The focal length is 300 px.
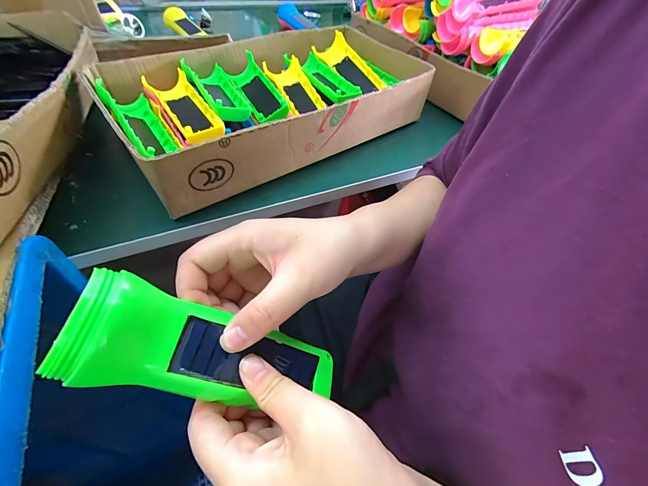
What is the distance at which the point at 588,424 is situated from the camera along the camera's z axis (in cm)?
12.6

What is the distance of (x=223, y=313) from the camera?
177 mm

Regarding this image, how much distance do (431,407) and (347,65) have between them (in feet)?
1.62

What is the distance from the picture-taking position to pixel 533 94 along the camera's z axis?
17.7 cm

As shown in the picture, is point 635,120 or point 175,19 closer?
point 635,120

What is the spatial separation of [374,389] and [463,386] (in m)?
0.13

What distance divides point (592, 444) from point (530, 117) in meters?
0.17

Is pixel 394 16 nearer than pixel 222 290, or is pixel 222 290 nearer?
pixel 222 290

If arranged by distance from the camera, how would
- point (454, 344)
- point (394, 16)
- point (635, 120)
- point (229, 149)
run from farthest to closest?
point (394, 16), point (229, 149), point (454, 344), point (635, 120)

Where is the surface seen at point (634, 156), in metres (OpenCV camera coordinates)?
(0.142, -0.039, 0.135)

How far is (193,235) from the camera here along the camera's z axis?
12.70 inches

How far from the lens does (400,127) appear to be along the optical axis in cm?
47.2

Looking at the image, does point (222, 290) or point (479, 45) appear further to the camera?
point (479, 45)

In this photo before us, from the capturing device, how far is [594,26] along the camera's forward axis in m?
0.15

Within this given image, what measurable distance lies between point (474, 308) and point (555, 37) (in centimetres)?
16.3

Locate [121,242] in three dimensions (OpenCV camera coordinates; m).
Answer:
(-0.200, 0.000, 0.292)

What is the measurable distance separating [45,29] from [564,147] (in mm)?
659

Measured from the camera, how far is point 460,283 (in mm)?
210

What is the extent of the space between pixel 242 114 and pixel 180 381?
295 mm

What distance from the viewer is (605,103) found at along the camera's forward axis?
14.8 cm

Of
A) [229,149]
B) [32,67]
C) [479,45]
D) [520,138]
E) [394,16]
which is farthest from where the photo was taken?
[394,16]

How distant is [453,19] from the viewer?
1.531 feet

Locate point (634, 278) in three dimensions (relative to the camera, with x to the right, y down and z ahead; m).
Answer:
(0.132, 0.015, 0.126)
